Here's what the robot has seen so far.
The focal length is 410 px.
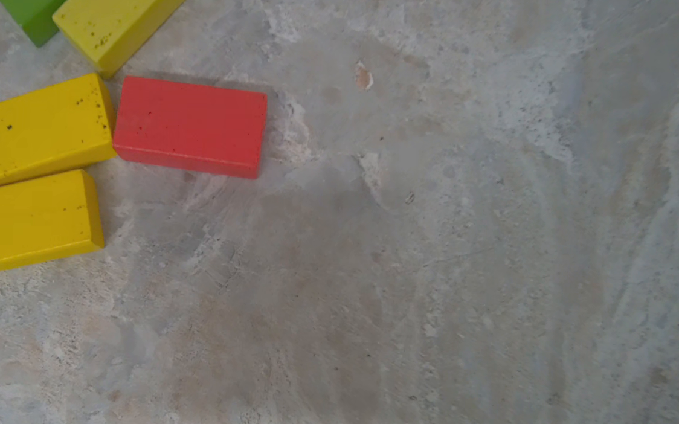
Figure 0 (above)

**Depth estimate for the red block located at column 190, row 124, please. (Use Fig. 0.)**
The camera is 0.165 m from the red block located at column 190, row 124.

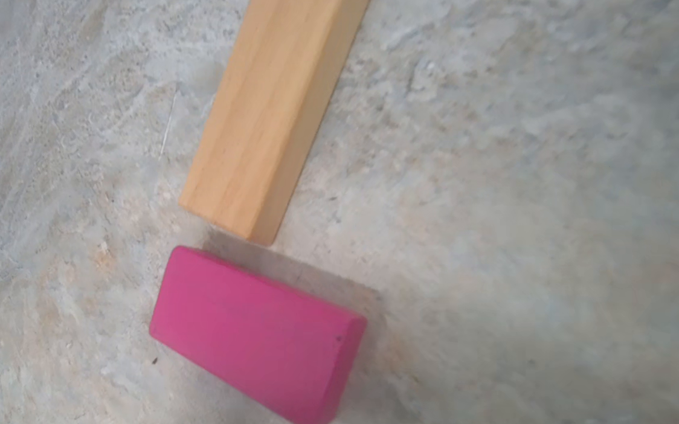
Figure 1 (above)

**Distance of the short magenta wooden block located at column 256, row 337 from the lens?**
Depth: 0.103 m.

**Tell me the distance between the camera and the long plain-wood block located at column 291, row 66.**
Around 0.116 m.

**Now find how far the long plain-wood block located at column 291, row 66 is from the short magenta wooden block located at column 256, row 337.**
Best guess: 0.068 m.

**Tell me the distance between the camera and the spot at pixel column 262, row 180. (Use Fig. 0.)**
Roughly 0.180 m from the viewpoint.

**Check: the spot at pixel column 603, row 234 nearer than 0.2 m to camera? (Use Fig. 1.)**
yes

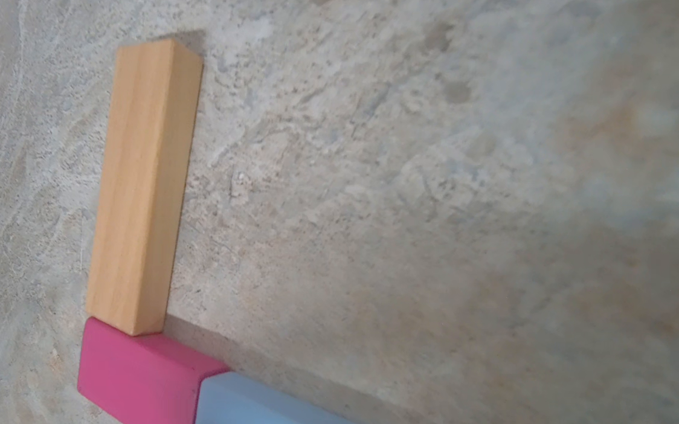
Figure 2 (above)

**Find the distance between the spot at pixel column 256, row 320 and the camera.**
Looks like 0.120 m.

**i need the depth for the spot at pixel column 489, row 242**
Roughly 0.099 m from the viewpoint.

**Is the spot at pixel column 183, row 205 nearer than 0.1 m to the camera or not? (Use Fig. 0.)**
no

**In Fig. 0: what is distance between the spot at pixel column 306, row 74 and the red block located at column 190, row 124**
~0.059 m

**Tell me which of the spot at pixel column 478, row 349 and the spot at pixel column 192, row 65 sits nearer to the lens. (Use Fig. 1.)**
the spot at pixel column 478, row 349

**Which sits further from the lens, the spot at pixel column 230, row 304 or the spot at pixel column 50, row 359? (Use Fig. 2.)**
The spot at pixel column 50, row 359, by depth.

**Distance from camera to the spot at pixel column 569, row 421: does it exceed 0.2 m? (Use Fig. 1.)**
no

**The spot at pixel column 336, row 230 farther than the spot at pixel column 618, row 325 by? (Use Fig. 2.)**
0.025 m more distance.

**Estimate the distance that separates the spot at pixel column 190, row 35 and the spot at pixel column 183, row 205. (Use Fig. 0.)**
Roughly 0.075 m.

